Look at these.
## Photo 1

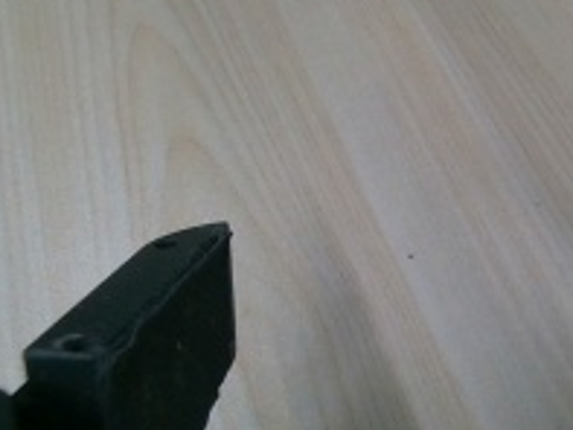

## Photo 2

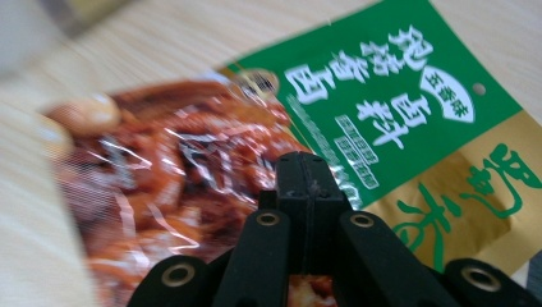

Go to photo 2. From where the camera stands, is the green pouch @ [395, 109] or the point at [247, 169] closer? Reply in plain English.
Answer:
The point at [247, 169] is closer to the camera.
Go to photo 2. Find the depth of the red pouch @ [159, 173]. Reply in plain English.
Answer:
11.8 cm, roughly.
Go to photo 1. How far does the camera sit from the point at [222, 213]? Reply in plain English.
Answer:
15.7 cm.
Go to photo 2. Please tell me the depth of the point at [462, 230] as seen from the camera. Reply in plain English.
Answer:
Maybe 12.6 cm.
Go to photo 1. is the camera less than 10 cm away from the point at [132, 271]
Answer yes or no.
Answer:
yes
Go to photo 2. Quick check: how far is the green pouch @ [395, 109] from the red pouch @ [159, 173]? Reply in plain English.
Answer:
Best guess: 12.1 cm.
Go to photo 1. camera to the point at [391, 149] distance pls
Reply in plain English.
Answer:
Approximately 15.5 cm.
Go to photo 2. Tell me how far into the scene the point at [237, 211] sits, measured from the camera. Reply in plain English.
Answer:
I'd estimate 11.2 cm.
